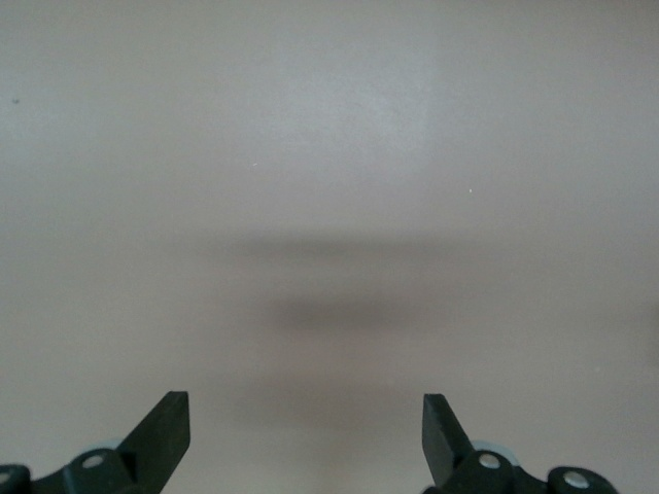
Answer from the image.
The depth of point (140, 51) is 0.480 metres.
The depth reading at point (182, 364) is 0.569 metres.
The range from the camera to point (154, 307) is 0.552 metres.
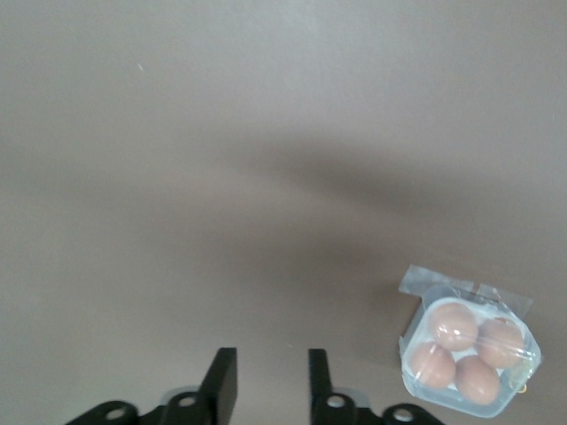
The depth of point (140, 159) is 0.367 metres.
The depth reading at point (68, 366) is 0.460 metres.
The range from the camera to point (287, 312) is 0.407 metres.
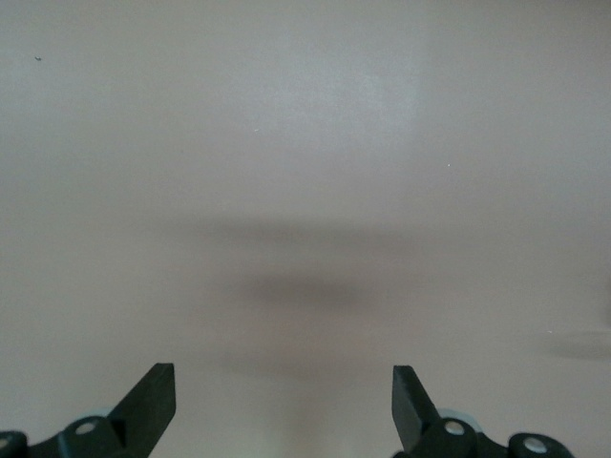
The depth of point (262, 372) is 0.597 metres.
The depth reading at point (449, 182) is 0.523 metres.
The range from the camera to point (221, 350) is 0.591 metres.
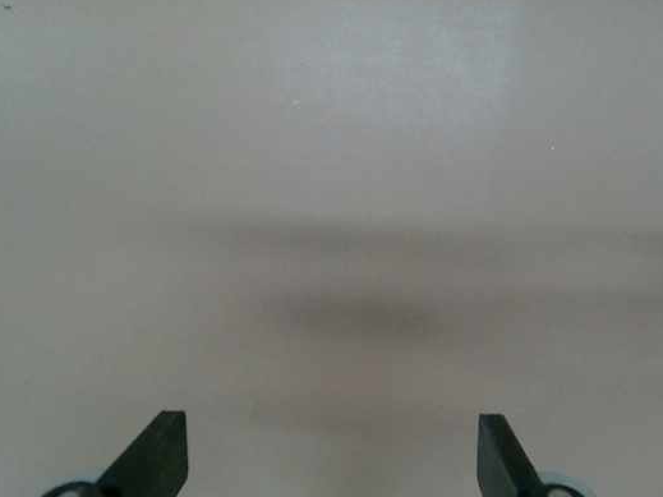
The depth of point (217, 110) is 0.527 metres.
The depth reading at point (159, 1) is 0.507 metres.
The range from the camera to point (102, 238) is 0.575 metres.
